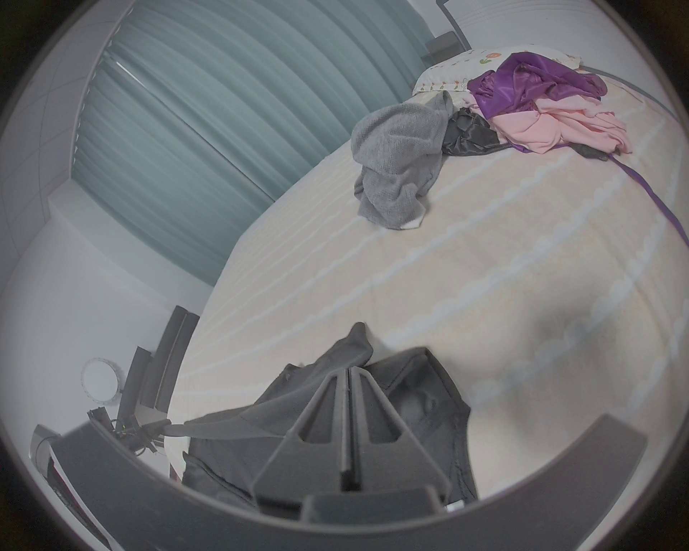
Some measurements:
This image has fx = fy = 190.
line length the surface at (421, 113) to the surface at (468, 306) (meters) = 0.30
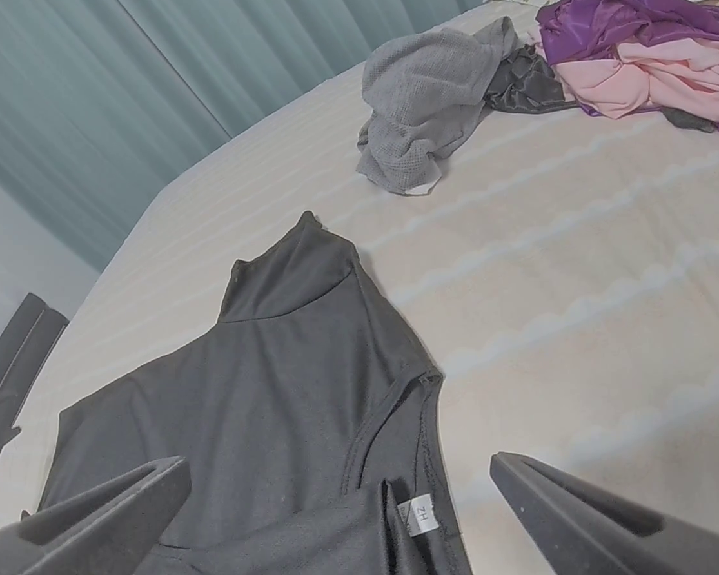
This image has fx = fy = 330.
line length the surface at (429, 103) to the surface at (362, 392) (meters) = 0.31
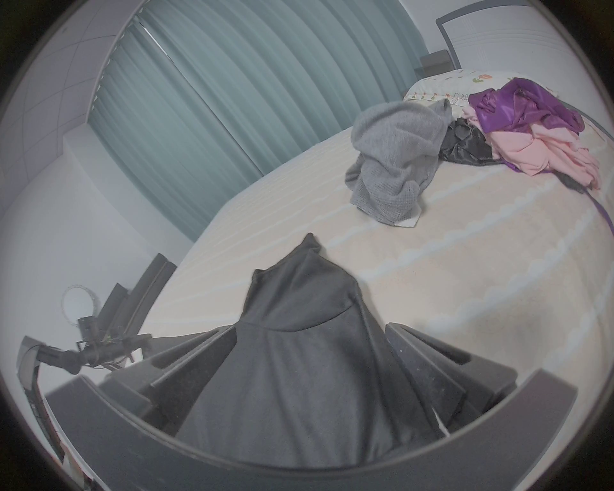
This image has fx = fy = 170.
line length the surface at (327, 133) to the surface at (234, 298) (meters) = 1.33
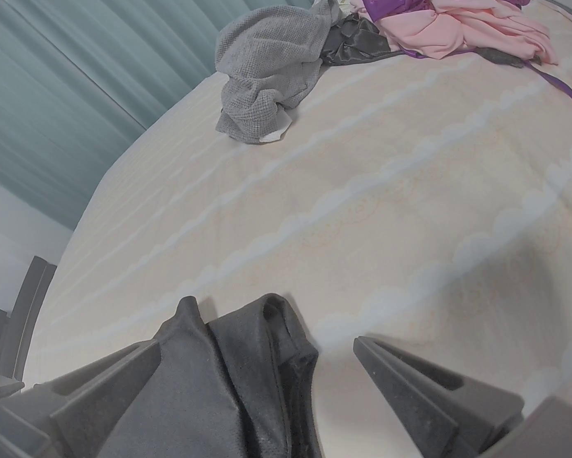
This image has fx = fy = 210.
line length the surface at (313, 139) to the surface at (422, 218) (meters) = 0.13
